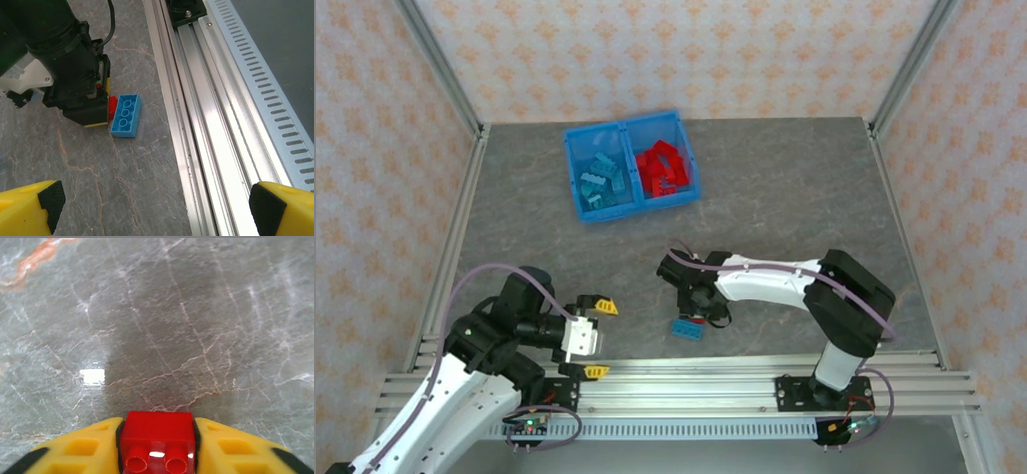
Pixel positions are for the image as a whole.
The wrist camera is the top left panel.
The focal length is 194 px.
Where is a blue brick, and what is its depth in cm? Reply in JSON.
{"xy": [126, 115], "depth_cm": 29.4}
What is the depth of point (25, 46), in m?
0.185
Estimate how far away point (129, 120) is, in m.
0.286
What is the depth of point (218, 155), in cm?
24.7
